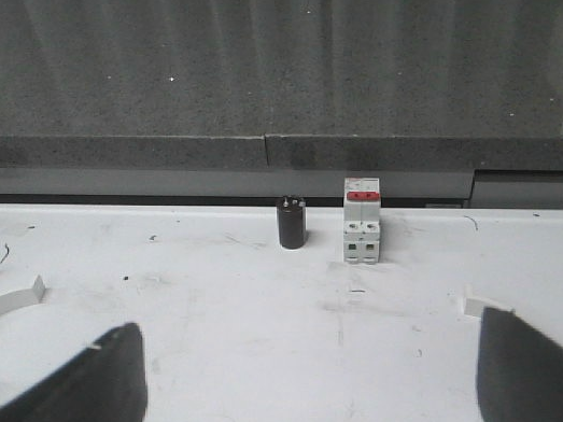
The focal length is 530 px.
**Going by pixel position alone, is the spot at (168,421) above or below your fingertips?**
Below.

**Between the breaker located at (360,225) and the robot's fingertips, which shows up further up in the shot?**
The breaker located at (360,225).

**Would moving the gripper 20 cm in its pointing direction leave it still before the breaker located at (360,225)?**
Yes.

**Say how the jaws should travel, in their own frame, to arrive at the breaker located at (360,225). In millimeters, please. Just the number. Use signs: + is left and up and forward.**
(-49, -124, 395)

